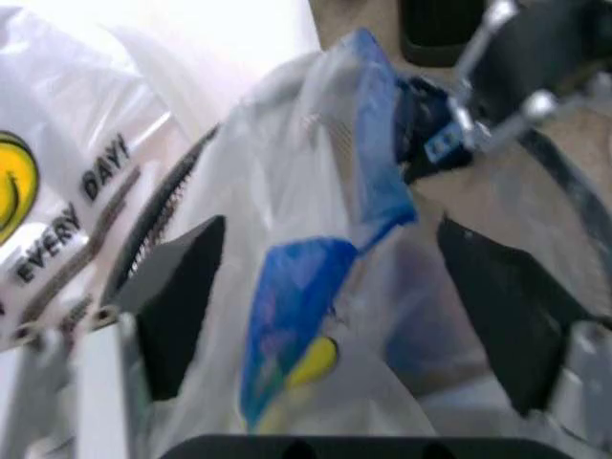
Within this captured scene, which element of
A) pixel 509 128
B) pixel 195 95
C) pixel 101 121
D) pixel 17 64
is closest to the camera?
pixel 509 128

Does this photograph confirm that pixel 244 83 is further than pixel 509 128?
Yes

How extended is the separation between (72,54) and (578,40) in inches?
13.38

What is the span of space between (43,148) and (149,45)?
0.474ft

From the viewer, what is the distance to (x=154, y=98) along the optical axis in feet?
1.045

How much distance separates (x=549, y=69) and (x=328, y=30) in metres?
0.912

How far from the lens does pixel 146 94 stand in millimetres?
312

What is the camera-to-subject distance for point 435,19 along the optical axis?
0.614 metres

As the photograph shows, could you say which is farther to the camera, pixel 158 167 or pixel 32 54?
pixel 158 167

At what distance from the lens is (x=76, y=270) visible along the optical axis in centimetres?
30.5

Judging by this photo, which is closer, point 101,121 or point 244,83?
point 101,121

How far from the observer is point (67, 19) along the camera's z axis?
0.843 ft

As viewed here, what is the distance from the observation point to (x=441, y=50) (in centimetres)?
63.6

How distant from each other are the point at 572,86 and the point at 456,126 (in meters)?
0.068

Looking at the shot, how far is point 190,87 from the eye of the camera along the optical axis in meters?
0.401

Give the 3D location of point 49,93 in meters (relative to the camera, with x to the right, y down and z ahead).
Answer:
(-0.214, -0.088, 0.260)

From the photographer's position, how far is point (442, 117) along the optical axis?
0.201m

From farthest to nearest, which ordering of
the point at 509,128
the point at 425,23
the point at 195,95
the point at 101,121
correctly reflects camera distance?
the point at 425,23, the point at 195,95, the point at 101,121, the point at 509,128

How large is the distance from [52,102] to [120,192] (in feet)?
0.266

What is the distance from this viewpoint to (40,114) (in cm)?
25.9

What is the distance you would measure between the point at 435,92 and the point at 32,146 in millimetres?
319

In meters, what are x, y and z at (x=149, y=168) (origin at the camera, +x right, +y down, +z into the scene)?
(-0.166, -0.051, 0.334)

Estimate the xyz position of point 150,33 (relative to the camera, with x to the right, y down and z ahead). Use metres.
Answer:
(-0.174, -0.169, 0.351)
